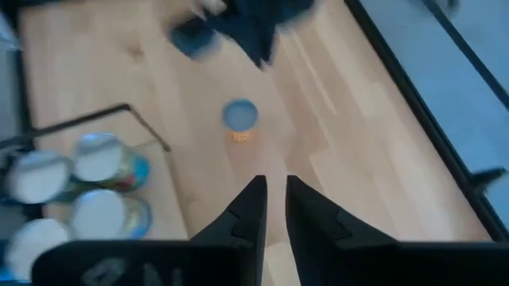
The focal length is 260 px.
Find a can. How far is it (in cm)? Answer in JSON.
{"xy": [110, 166], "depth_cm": 33.3}
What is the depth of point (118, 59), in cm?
54.1
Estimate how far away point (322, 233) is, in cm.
7.1
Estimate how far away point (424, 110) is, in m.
0.512
